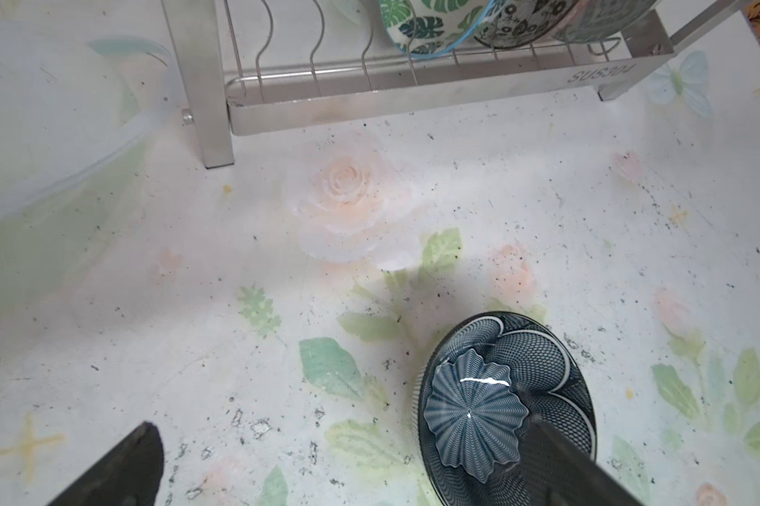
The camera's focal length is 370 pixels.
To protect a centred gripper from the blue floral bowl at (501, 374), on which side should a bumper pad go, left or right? right
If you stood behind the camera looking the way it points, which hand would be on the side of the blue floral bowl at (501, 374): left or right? right
